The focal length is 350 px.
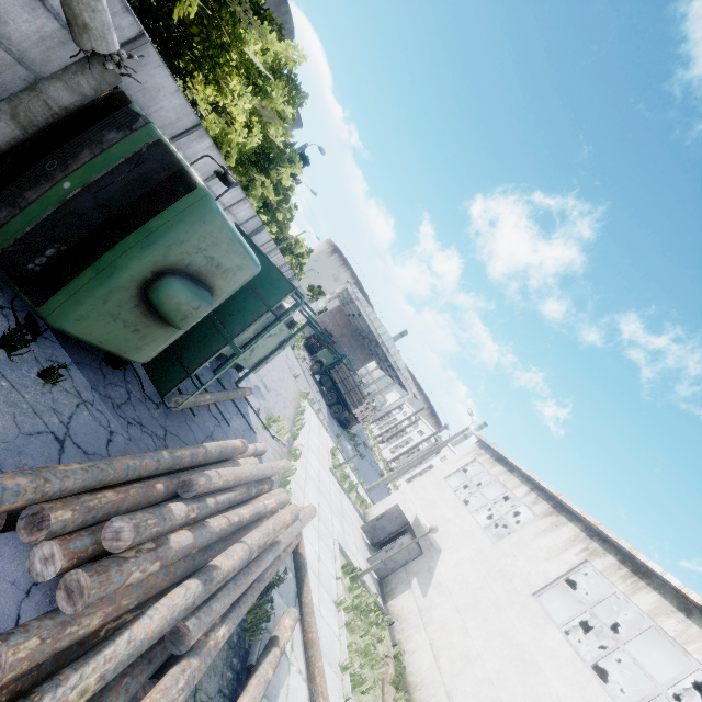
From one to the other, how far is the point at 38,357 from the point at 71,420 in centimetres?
106

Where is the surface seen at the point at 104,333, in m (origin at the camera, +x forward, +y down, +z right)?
(5.17, -0.25, -3.63)

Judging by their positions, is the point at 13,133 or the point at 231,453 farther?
the point at 231,453

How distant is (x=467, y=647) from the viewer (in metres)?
10.7

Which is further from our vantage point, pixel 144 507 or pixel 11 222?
pixel 11 222

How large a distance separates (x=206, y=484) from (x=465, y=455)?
57.1ft

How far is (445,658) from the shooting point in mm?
10789

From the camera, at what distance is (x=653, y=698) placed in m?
7.79

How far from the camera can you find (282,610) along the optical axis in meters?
7.16

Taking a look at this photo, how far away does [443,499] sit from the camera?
17.5 m

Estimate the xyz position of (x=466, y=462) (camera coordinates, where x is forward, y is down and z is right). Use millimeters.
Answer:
(19219, 6096, 6336)

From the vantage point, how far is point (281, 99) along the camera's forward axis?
12328mm

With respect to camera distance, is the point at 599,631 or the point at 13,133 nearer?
the point at 13,133

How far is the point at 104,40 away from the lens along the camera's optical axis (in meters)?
4.46

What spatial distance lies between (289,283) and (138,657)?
572 centimetres

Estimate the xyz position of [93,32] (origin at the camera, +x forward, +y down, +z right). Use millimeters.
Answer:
(4348, -3947, -3186)

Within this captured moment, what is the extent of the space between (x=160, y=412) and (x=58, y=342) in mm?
2207

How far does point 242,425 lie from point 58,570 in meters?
7.84

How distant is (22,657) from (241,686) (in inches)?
148

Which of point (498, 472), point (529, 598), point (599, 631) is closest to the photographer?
point (529, 598)

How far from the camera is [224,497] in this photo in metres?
5.81

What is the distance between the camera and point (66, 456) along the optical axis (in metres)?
4.56

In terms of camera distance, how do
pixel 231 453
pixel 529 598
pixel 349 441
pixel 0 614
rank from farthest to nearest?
pixel 349 441 → pixel 529 598 → pixel 231 453 → pixel 0 614
